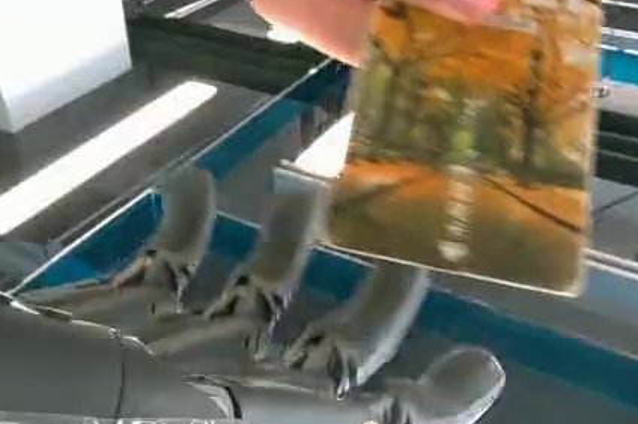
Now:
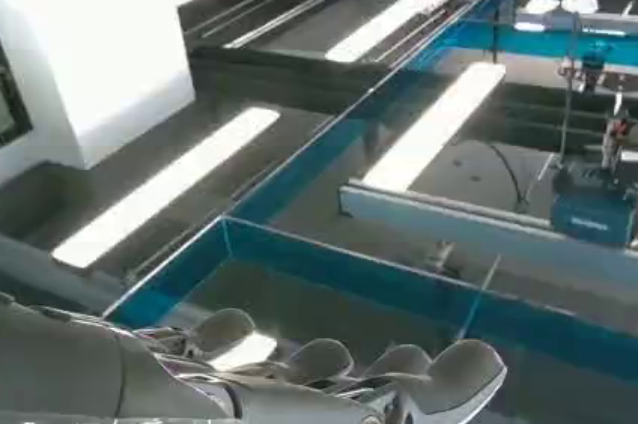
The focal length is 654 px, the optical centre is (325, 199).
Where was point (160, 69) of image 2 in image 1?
[96, 38]
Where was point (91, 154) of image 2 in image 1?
[18, 117]
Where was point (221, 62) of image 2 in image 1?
[161, 32]
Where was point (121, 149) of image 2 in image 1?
[50, 114]
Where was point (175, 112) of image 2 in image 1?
[110, 79]
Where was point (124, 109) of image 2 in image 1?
[55, 72]
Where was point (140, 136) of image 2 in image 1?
[71, 101]
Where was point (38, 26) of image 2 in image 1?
out of view
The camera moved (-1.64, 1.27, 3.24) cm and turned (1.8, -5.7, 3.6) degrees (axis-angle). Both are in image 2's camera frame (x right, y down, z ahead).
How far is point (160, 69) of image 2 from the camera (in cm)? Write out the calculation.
Same point in image 1: (96, 38)
Lens distortion: small
Without the rotation = (96, 38) rotated by (-1.8, 5.7, -3.6) degrees = (159, 76)
Shift in y = 76 - 69 = 7 px, too small to triangulate
Estimated depth ≈ 410.8 cm
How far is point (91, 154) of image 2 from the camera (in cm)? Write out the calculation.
Same point in image 1: (18, 117)
Lens distortion: small
Without the rotation = (18, 117) rotated by (-1.8, 5.7, -3.6) degrees = (91, 157)
Shift in y = 157 - 154 = 3 px, too small to triangulate
Estimated depth ≈ 384.5 cm
